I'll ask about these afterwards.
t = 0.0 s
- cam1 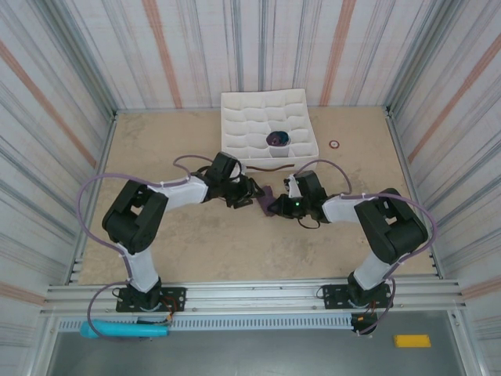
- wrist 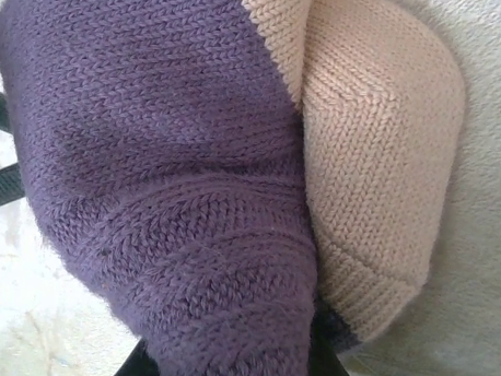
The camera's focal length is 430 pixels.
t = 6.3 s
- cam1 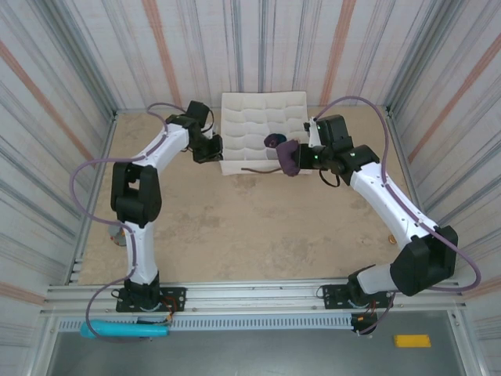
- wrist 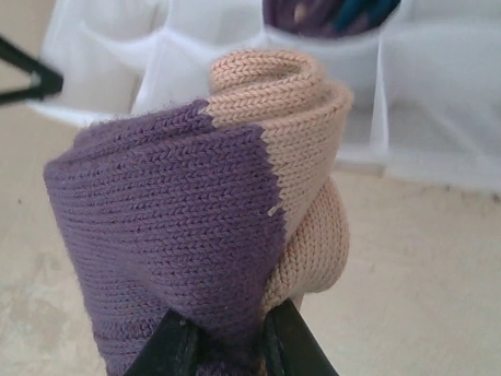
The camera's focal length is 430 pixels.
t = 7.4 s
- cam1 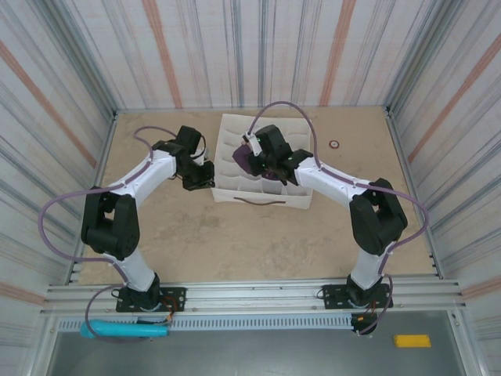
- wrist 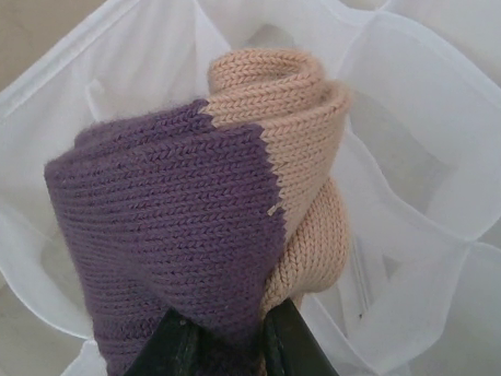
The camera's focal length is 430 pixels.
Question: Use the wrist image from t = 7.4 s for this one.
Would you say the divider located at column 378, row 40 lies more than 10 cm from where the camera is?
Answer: Yes.

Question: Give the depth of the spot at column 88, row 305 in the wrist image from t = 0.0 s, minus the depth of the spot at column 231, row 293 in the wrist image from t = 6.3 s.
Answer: 10.4 cm.

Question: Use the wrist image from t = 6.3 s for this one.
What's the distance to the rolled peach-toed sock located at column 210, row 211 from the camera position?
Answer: About 7.0 cm.

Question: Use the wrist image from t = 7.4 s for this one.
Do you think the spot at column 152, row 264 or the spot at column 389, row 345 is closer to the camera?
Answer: The spot at column 152, row 264.

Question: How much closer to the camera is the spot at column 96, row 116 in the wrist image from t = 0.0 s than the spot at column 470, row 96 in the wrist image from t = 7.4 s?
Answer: 12.8 cm.

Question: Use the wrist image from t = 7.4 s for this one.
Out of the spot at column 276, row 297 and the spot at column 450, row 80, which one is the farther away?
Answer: The spot at column 450, row 80.

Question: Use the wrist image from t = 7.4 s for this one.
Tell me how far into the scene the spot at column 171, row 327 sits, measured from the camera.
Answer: About 7.2 cm.

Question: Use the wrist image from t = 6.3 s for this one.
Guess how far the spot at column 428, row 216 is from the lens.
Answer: About 28.6 cm.

